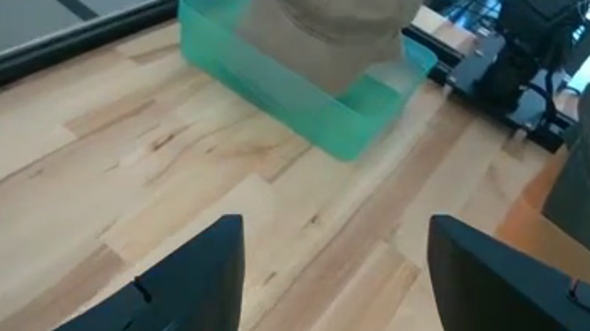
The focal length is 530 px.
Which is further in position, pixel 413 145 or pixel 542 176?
pixel 413 145

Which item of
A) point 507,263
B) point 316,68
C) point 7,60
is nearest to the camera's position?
point 507,263

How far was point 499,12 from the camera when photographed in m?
0.621

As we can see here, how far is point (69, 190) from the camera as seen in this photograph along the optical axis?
0.430 meters

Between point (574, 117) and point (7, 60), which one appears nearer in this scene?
point (7, 60)

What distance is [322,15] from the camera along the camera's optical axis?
537mm

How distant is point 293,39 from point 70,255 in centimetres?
31.3

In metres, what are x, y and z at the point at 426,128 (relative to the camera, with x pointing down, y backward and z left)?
(-0.044, -0.626, -0.157)

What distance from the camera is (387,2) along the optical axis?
523 mm

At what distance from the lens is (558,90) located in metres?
0.740

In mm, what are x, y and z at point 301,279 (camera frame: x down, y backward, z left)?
(93, -433, -6)

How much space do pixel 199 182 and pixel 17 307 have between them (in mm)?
174

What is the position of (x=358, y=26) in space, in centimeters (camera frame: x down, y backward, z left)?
(-14.4, -53.7, -6.6)

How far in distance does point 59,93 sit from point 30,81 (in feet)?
0.100

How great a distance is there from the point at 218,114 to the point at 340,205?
6.17 inches

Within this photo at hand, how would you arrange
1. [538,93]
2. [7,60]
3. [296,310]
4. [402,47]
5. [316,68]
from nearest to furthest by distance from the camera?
1. [296,310]
2. [7,60]
3. [316,68]
4. [402,47]
5. [538,93]

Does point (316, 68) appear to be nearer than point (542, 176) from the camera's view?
No

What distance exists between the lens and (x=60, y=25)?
6.041 ft

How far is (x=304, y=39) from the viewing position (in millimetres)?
563

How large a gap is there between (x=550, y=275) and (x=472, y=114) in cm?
63.3

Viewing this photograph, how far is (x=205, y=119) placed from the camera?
53.3 cm

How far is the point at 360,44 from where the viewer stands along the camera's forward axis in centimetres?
56.3

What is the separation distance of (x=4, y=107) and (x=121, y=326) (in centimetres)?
48.0
